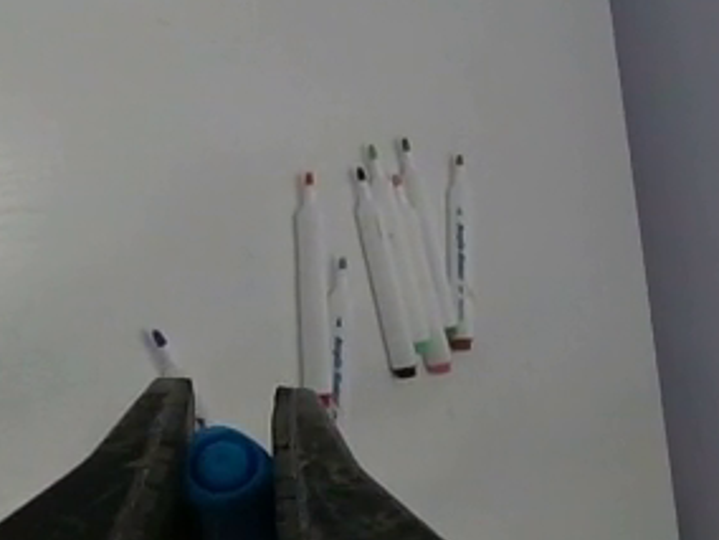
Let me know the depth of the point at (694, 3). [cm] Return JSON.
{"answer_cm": 76.9}
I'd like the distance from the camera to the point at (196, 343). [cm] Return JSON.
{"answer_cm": 41.7}
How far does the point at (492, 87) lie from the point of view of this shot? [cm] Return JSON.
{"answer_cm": 62.0}
